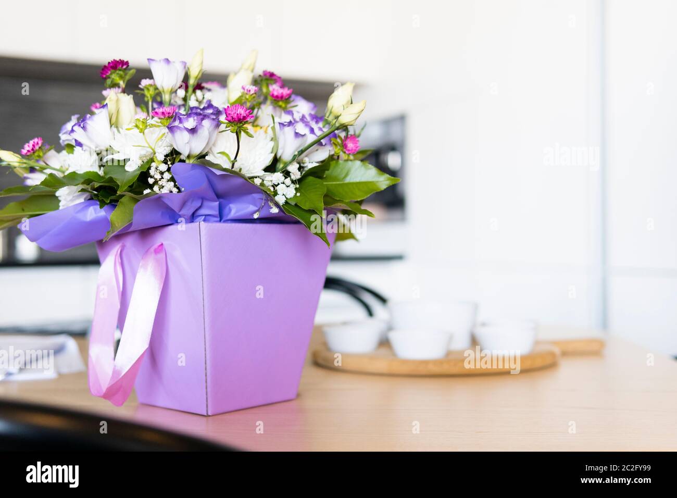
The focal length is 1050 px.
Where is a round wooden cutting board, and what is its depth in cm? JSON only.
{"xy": [433, 367], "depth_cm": 126.6}
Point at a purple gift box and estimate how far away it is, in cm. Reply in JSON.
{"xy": [227, 312], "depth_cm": 104.8}
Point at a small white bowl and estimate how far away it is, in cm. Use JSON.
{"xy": [354, 336], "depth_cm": 135.0}
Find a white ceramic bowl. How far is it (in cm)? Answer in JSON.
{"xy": [437, 318], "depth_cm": 136.5}
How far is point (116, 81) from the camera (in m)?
1.08
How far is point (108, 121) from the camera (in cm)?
102.9
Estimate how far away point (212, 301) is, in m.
1.04
